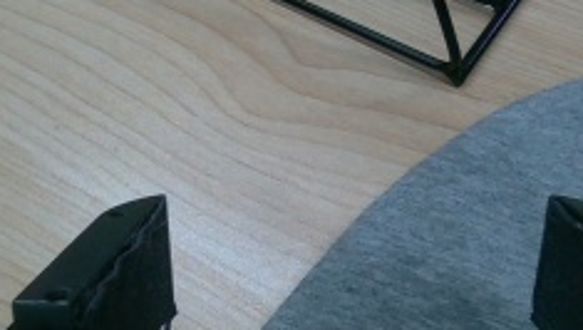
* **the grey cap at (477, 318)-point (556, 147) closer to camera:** the grey cap at (477, 318)
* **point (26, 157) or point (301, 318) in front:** point (301, 318)
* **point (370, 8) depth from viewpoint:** 7.4 in
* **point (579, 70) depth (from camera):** 6.5 in
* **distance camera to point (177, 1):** 7.9 in
